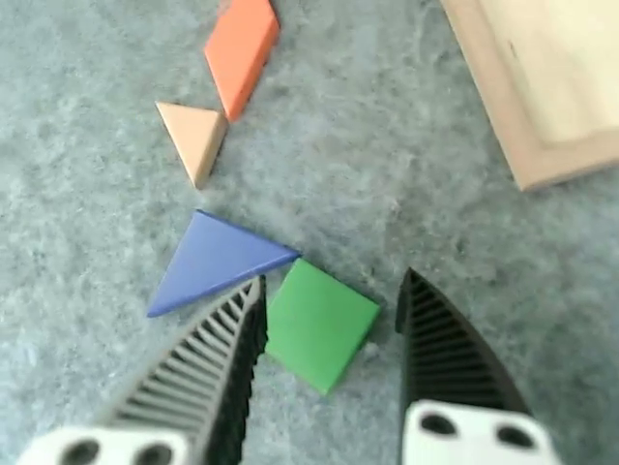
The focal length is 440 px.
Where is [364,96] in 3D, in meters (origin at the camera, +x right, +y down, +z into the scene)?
(0.022, -0.055, 0.172)

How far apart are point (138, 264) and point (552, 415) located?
16.1cm

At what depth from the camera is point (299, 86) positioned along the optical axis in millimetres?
181

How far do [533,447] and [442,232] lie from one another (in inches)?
3.57

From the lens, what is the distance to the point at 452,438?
7.3 centimetres

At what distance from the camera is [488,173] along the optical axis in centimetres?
15.3

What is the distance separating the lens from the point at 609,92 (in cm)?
14.6

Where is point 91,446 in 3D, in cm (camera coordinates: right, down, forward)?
(-3.6, 3.5, 7.3)

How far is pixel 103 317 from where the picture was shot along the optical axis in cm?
18.4

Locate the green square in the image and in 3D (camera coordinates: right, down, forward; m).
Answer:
(318,325), at (0.003, 0.031, 0.149)

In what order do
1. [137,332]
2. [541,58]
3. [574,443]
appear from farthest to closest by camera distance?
[137,332] > [541,58] > [574,443]

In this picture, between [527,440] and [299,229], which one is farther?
[299,229]

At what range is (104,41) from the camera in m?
0.215

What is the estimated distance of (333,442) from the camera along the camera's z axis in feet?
0.495

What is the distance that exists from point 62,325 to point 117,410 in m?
0.127

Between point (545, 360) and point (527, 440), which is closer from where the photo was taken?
point (527, 440)

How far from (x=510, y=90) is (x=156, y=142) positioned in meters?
0.145

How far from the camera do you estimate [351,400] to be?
15.2 cm

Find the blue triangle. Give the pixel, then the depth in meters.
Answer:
(219, 262), 0.166 meters
